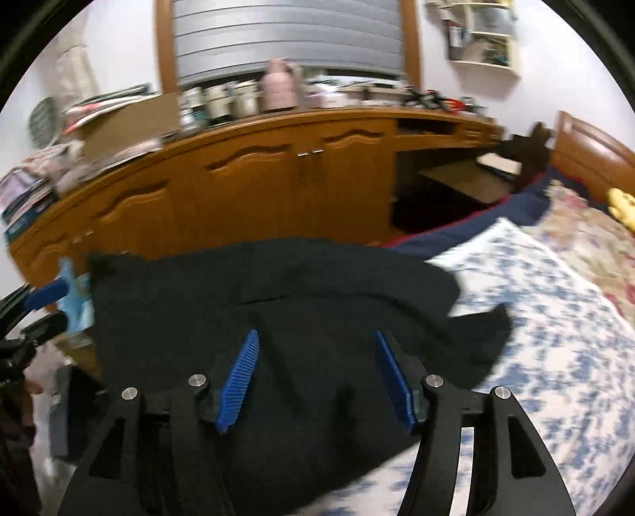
**Question:** How far into the scene is pixel (431,109), counting from the camera?
**Answer:** approx. 1082 mm

**Question:** Which has the larger distance to the camera, pixel (272,195) or pixel (204,386)?
**Answer:** pixel (272,195)

**Question:** I wonder if pixel (191,214) is further away from the camera than pixel (314,98). Reply YES or NO.
**Answer:** NO

**Question:** distance from camera to pixel (194,228)?
**Answer:** approx. 741 mm

**Question:** how far away is pixel (307,157) from the camera in this shot
**Answer:** approx. 782 mm

